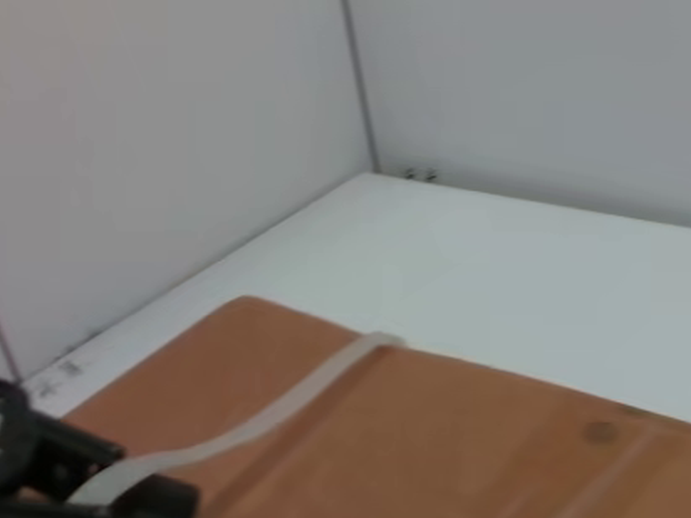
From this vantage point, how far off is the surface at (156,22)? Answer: approximately 88.5 centimeters
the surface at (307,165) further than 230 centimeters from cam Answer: no
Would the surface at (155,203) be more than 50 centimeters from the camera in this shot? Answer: yes
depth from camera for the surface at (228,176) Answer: approximately 97.8 centimeters
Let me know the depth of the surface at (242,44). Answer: approximately 95.7 centimeters
